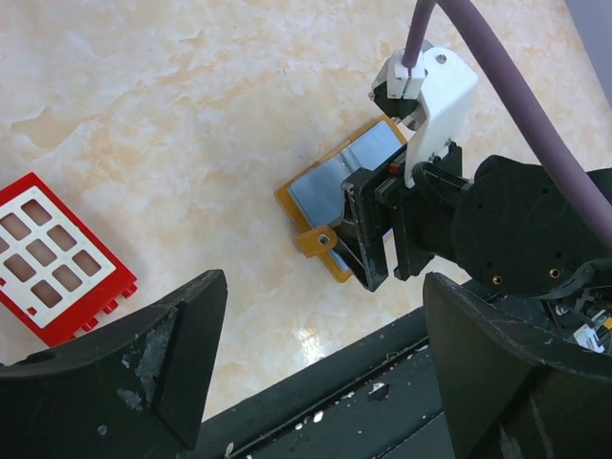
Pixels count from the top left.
Prompt: Camera-to-point at column 111, row 89 range, in cm?
Response: Approximately 33.2cm

Prompt: Camera-to-point at column 422, row 140 range, in cm?
Response: Approximately 23.8cm

Prompt: Camera-to-point at column 140, row 248 range, in cm?
Response: Approximately 31.6cm

Prompt: Camera-to-point at column 285, row 75 range, in cm?
Response: Approximately 40.3cm

Prompt: Camera-to-point at column 89, row 299 range, in cm?
Response: Approximately 26.7cm

Prompt: Camera-to-point at column 493, row 311 range, in cm?
Response: Approximately 10.2cm

